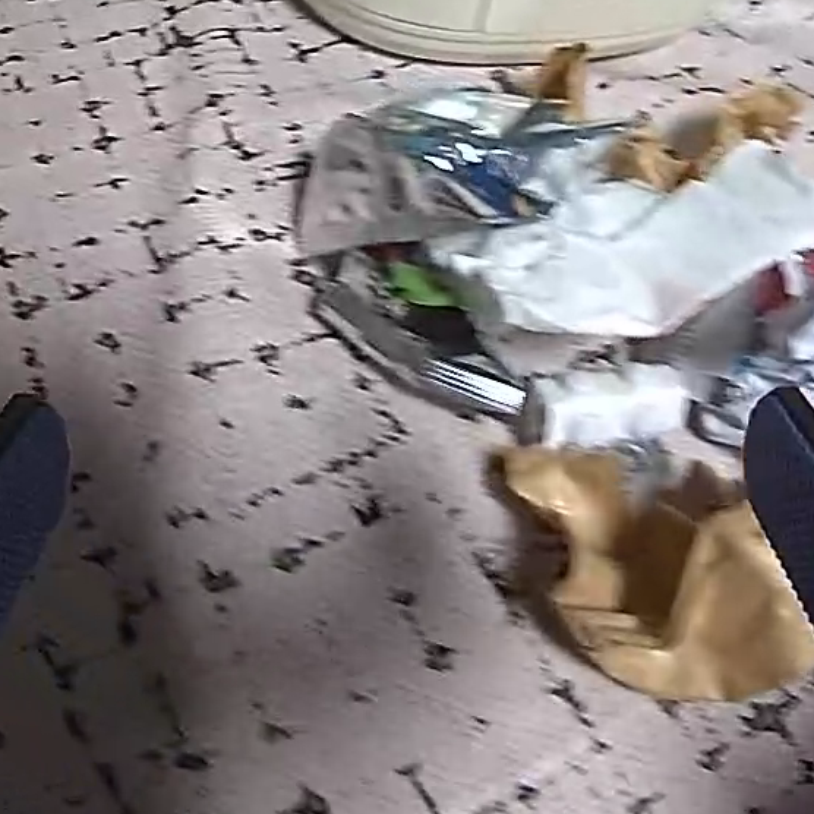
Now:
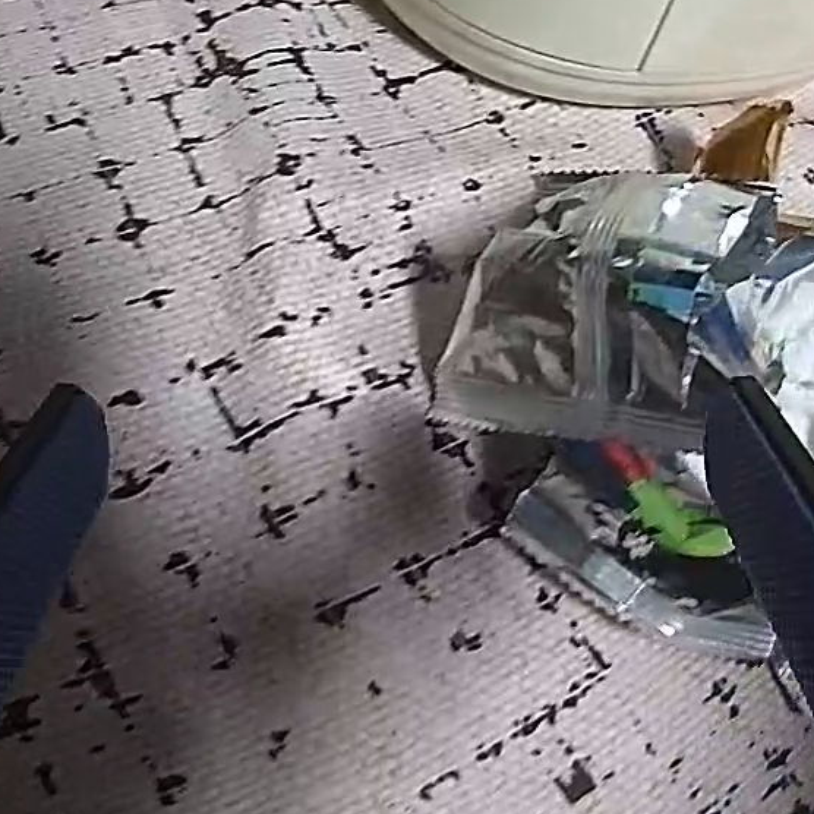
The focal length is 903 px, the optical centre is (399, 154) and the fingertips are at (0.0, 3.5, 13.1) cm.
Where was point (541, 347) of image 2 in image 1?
[355, 194]
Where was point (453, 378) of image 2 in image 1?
[304, 225]
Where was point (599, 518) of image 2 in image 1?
[375, 293]
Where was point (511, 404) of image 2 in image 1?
[335, 234]
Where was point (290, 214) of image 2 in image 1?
[212, 131]
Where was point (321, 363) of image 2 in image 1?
[220, 221]
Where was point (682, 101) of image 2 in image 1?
[527, 60]
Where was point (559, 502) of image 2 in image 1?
[352, 285]
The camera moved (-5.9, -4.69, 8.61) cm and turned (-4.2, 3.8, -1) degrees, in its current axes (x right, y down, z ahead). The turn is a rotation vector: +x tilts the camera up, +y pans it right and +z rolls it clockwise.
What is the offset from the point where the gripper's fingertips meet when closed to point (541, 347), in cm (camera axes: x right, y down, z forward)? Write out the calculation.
Match in image 1: (355, 194)
Lens distortion: small
With the camera's turn undone = (355, 194) rotated by (4.2, -3.8, 1) degrees = (295, 126)
Parallax in x = 295 - 541 = -246 px
Pixels from centre = 295 - 399 = -104 px
Depth = (focal length * move right - pixels from centre * move ahead) / parallax = (903 * (-5.9) - (-104) * 8.61) / (-246) = (-5327.7 - (-895.44)) / (-246) = -4432.26 / (-246) = 18.0 cm
Right of the camera ~ 2.9 cm
Down from the camera ~ 4.0 cm
Offset = (right, down, depth) - fingertips = (2.9, 4.0, 18.0) - (0.0, 3.5, 13.1) = (2.9, 0.5, 4.9) cm
Is that point where the fingertips would close? no
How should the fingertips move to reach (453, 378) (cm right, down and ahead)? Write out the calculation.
Match in image 1: (304, 225)
Lens distortion: small
With the camera's turn undone = (304, 225) rotated by (4.2, -3.8, 1) degrees = (243, 157)
Parallax in y = 157 - 378 = -221 px
Pixels from centre = 157 - 154 = 3 px
Depth = (focal length * move down - pixels from centre * move ahead) / parallax = (903 * (-4.69) - 3 * 8.61) / (-221) = (-4235.07 - 25.83) / (-221) = -4260.9 / (-221) = 19.3 cm
Right of the camera = (x - centre x) * depth / focal length = (453 - 399) * 19.3 / 903 = 1.2 cm
Down from the camera = (y - centre y) * depth / focal length = (378 - 154) * 19.3 / 903 = 4.8 cm
Offset = (right, down, depth) - fingertips = (1.2, 4.8, 19.3) - (0.0, 3.5, 13.1) = (1.2, 1.3, 6.2) cm
Is that point where the fingertips would close? no
